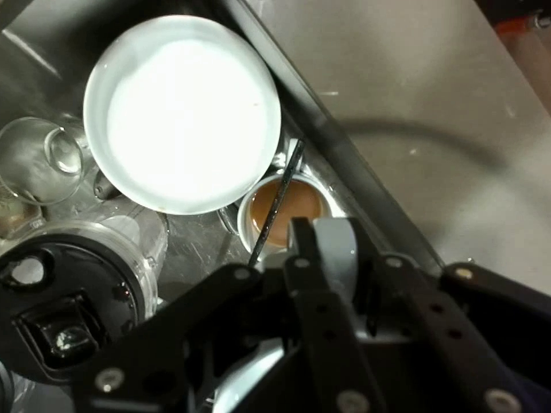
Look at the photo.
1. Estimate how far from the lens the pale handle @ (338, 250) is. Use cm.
14.3
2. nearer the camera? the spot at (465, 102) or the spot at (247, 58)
spot at (465, 102)
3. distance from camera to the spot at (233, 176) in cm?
36.0
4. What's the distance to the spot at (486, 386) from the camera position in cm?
7.4
